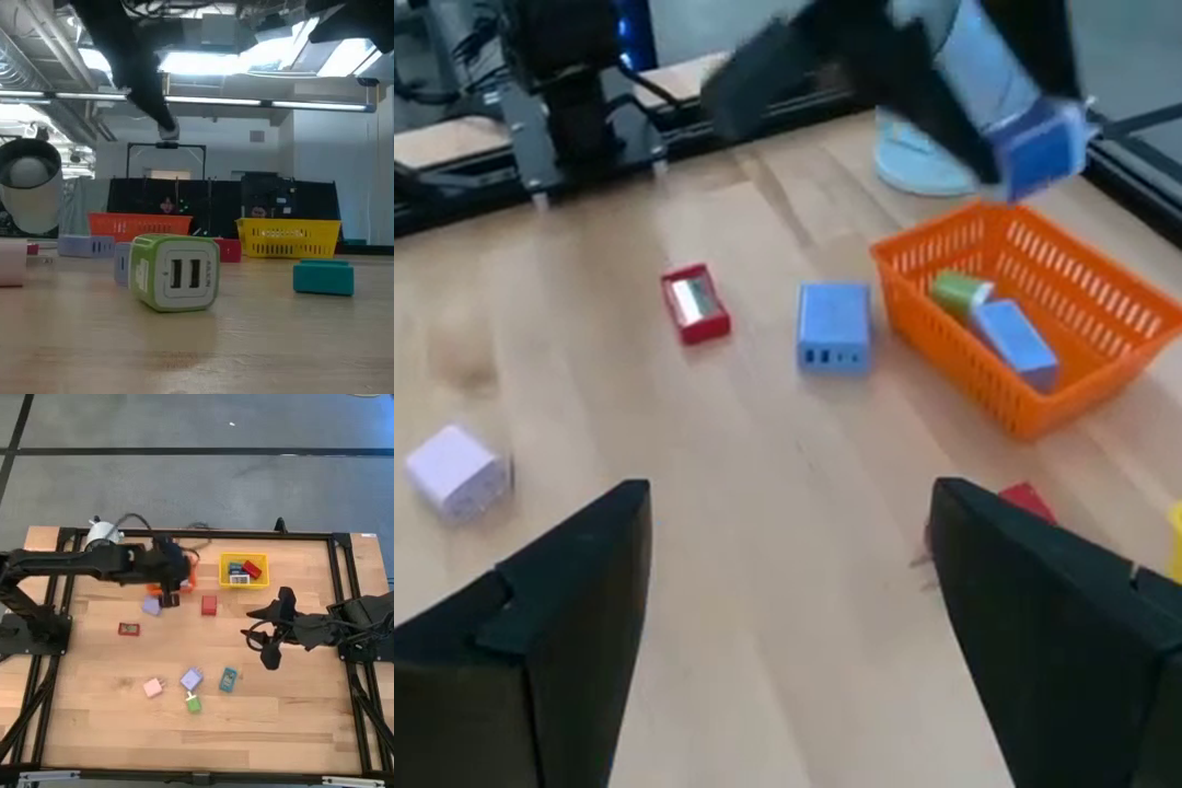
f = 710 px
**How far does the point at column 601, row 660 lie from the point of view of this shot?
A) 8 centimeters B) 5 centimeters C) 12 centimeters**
A)

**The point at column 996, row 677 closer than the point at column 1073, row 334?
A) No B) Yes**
B)

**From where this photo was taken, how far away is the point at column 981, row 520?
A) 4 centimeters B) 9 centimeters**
B)

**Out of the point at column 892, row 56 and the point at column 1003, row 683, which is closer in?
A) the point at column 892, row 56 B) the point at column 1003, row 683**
B)

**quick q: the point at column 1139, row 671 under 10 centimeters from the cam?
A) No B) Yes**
B)

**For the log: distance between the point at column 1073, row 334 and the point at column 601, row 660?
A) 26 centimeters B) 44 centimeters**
B)

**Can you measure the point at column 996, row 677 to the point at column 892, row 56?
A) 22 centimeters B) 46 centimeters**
A)

